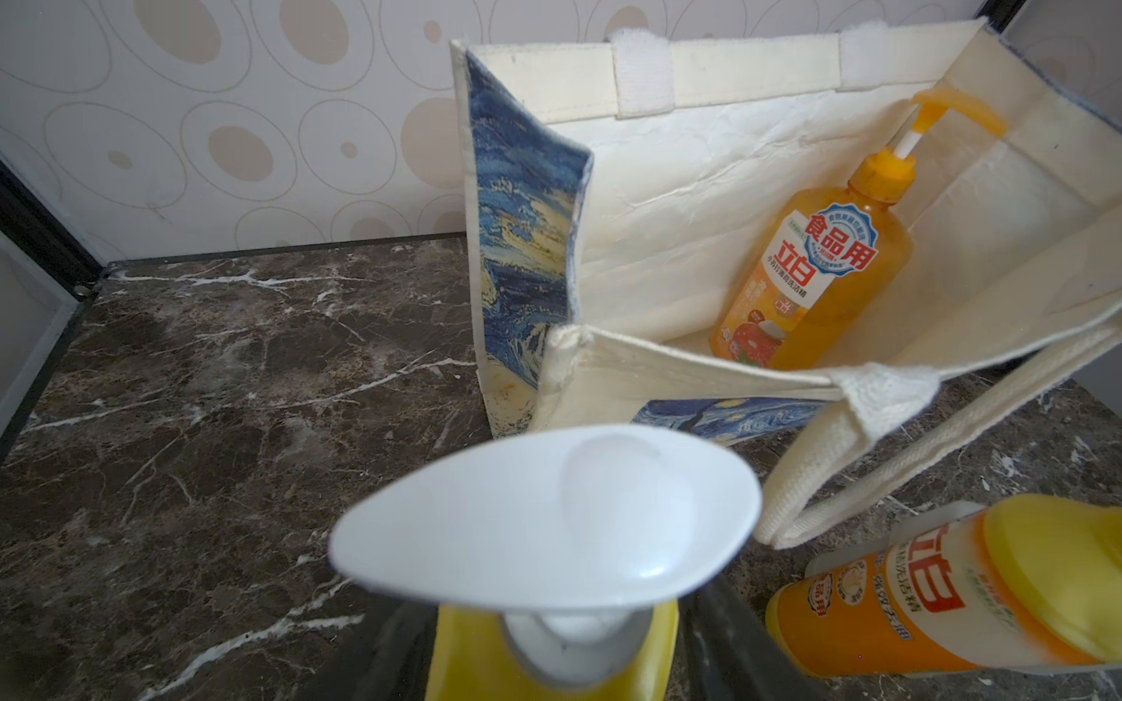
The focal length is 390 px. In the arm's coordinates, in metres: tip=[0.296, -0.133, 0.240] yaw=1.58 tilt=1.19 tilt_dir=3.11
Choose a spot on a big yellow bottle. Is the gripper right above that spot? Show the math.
Big yellow bottle: at (999, 590)
Spot straight below the gripper: (556, 571)
Offset right in the picture ≈ 0.179 m
Offset up in the picture ≈ 0.009 m (as if seen from straight overhead; perspective puts the point's pixel below the landing spot)
Picture right, in the arm's axes = (cos(yaw), sin(yaw)) = (cos(1.58), sin(1.58)) = (-0.009, 1.000)
Picture up, in the arm's axes = (-sin(yaw), cos(yaw)) = (-1.000, -0.009)
Move = offset right × picture right + offset up × picture up = 0.179 × (-0.009, 1.000) + 0.009 × (-1.000, -0.009) = (-0.011, 0.179) m
Goal = tip + move = (0.296, -0.133) + (-0.011, 0.179) = (0.285, 0.046) m
Length of the move = √((-0.011)² + 0.179²) = 0.179 m
Lined up (within 0.02 m)? 0.179 ≥ 0.02, so no
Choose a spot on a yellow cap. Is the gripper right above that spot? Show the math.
Yellow cap: at (882, 179)
Spot straight below the gripper: (556, 571)
Offset right in the picture ≈ 0.233 m
Offset up in the picture ≈ 0.242 m
Picture right, in the arm's axes = (cos(yaw), sin(yaw)) = (cos(1.58), sin(1.58)) = (-0.009, 1.000)
Picture up, in the arm's axes = (-sin(yaw), cos(yaw)) = (-1.000, -0.009)
Move = offset right × picture right + offset up × picture up = 0.233 × (-0.009, 1.000) + 0.242 × (-1.000, -0.009) = (-0.244, 0.231) m
Goal = tip + move = (0.296, -0.133) + (-0.244, 0.231) = (0.052, 0.098) m
Length of the move = √((-0.244)² + 0.231²) = 0.336 m
Lined up (within 0.02 m)? 0.336 ≥ 0.02, so no
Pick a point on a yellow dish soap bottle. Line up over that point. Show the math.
Yellow dish soap bottle: at (835, 252)
Spot straight below the gripper: (556, 571)
Offset right in the picture ≈ 0.219 m
Offset up in the picture ≈ 0.223 m
Picture right, in the arm's axes = (cos(yaw), sin(yaw)) = (cos(1.58), sin(1.58)) = (-0.009, 1.000)
Picture up, in the arm's axes = (-sin(yaw), cos(yaw)) = (-1.000, -0.009)
Move = offset right × picture right + offset up × picture up = 0.219 × (-0.009, 1.000) + 0.223 × (-1.000, -0.009) = (-0.225, 0.217) m
Goal = tip + move = (0.296, -0.133) + (-0.225, 0.217) = (0.071, 0.084) m
Length of the move = √((-0.225)² + 0.217²) = 0.313 m
Lined up already (within 0.02 m)? 0.313 ≥ 0.02, so no
